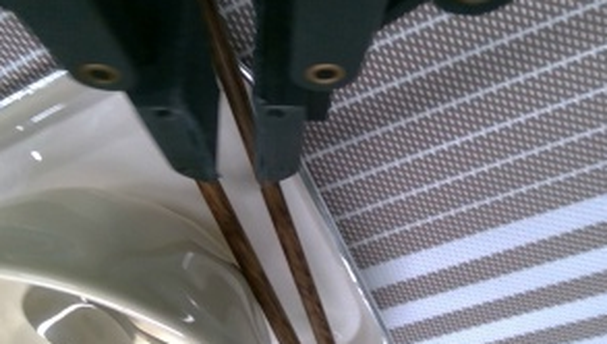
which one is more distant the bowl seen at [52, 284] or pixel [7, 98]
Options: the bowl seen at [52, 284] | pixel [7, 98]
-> pixel [7, 98]
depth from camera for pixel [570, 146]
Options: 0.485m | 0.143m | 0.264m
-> 0.143m
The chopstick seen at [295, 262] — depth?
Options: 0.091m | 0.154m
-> 0.154m
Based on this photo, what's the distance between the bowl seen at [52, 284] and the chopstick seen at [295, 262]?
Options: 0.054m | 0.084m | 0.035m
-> 0.084m
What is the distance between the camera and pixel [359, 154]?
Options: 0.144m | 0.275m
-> 0.144m
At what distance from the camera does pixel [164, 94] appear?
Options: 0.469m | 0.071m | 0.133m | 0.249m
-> 0.071m
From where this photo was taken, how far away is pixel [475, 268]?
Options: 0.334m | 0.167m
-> 0.167m
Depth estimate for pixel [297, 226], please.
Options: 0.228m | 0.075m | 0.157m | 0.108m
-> 0.157m
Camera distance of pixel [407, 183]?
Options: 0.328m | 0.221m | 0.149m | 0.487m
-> 0.149m
